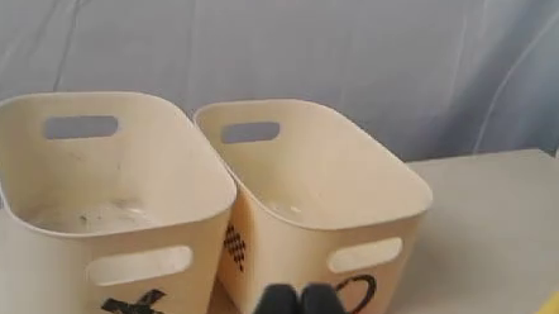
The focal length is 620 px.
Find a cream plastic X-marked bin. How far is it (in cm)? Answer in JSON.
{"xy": [116, 195], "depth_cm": 69.9}
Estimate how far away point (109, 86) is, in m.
0.80
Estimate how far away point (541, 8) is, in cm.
104.4
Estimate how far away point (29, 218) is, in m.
0.64
